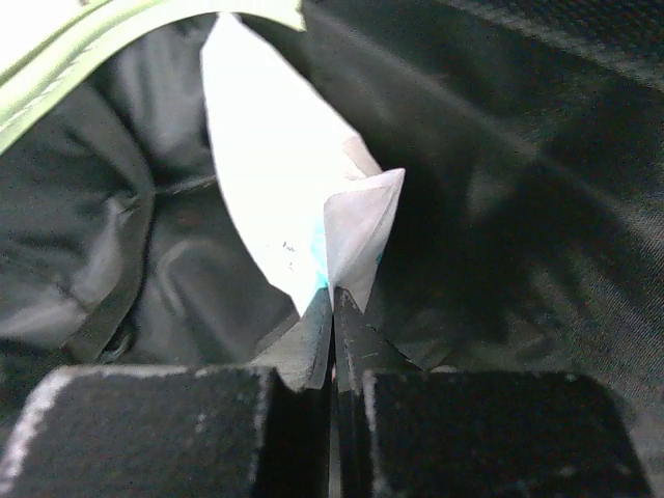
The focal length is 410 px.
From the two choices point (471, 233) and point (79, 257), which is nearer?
point (471, 233)

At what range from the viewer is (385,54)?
0.144m

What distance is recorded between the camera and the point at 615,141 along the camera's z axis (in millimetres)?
113

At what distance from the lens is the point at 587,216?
11.7 cm

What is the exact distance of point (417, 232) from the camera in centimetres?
17.8

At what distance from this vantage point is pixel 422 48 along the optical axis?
0.139 m

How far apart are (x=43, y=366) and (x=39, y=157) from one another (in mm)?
122

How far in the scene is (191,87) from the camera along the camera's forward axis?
0.215 meters

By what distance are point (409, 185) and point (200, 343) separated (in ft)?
0.468

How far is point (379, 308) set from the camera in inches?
8.12

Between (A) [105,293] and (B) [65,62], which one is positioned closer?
(B) [65,62]

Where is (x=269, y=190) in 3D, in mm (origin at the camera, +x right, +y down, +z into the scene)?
(-29, -26, 173)

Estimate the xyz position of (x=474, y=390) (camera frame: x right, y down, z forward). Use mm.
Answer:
(11, 11, 33)

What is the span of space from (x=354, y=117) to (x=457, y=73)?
5.2 cm

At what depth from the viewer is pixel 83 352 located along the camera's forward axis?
23.9 cm

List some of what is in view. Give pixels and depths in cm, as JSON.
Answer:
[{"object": "packet", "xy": [275, 176], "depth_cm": 16.9}]

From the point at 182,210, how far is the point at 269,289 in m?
0.076

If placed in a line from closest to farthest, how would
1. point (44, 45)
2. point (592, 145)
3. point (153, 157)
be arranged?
point (592, 145) → point (44, 45) → point (153, 157)
